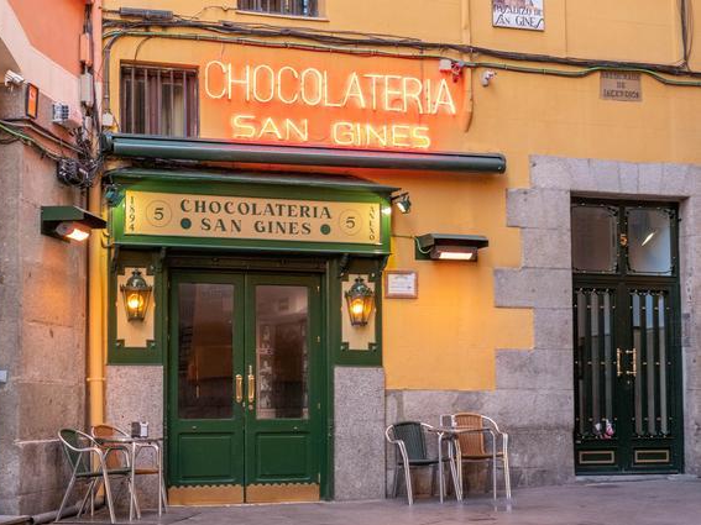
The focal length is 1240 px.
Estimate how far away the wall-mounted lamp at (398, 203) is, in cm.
1218.8
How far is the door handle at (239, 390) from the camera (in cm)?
1198.4
